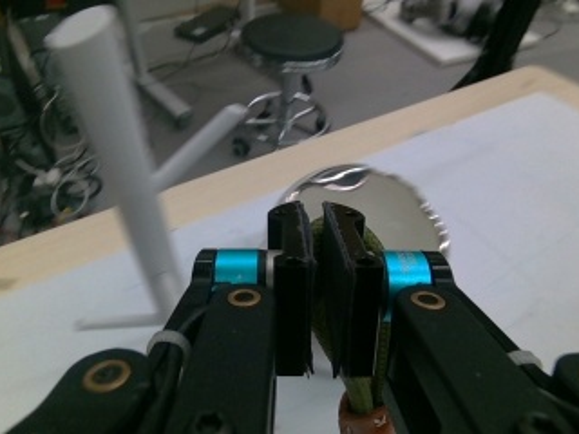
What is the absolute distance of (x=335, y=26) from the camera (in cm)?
124.5

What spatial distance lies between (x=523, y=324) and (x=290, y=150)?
0.32 m

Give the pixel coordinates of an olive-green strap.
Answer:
(373,248)

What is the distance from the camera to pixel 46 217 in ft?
4.12

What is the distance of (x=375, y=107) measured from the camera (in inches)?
69.45

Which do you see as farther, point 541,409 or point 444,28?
point 444,28

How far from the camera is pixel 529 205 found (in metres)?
0.45

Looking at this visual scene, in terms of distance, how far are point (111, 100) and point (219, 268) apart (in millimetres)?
83

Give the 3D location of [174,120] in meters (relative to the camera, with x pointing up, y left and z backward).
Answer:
(0.382, 0.455, -1.532)

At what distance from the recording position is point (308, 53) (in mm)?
1124

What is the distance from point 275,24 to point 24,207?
39.76 inches

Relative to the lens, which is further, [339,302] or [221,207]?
[221,207]

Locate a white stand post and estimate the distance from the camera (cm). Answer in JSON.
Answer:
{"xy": [113, 143], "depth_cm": 14.0}

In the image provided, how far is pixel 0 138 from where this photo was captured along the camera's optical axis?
1.22m

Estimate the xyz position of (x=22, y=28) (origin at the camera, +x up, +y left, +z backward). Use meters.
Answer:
(0.677, 0.956, -1.359)

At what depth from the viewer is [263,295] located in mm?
70

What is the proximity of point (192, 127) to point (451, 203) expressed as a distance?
1318 millimetres

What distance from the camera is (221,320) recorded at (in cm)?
6.3

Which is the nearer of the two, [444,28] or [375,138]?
[375,138]
